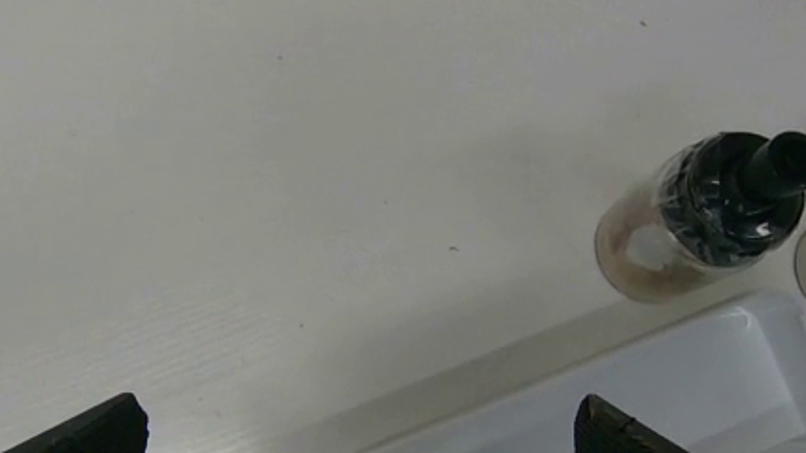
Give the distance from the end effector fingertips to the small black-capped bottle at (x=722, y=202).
About 23.8 cm
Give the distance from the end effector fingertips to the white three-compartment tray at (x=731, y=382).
About 34.0 cm
